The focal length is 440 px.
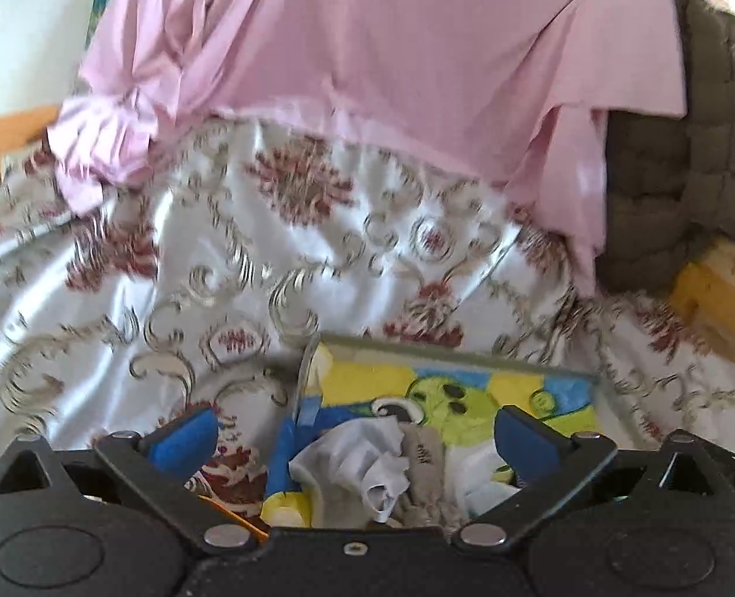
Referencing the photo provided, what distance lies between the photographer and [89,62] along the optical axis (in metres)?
0.725

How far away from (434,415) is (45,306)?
14.74 inches

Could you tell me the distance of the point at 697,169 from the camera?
548 millimetres

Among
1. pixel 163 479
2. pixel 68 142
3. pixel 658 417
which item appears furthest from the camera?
pixel 68 142

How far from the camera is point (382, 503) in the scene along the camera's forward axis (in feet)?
0.835

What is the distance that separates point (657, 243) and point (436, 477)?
23.92 inches

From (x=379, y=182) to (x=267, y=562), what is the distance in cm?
60.4

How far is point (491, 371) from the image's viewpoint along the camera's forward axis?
480mm

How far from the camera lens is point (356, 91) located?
804 millimetres

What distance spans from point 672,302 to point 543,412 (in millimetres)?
416

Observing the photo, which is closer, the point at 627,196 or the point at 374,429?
the point at 374,429

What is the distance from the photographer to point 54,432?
0.697 ft

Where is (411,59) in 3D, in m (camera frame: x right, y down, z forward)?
(0.094, -0.507, 0.826)

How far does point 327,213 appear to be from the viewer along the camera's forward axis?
0.560 meters

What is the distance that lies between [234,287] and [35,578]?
1.415 ft

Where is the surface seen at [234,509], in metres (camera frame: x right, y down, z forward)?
(-0.092, 0.147, 0.270)

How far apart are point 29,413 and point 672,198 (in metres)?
0.887

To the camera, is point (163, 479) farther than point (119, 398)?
No

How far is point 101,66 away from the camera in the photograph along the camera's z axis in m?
0.738

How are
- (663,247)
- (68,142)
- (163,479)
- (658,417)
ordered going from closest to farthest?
1. (163,479)
2. (658,417)
3. (68,142)
4. (663,247)

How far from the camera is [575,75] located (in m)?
0.661

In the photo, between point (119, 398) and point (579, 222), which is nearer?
point (119, 398)

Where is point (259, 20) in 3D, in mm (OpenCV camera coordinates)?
(-220, -578, 753)
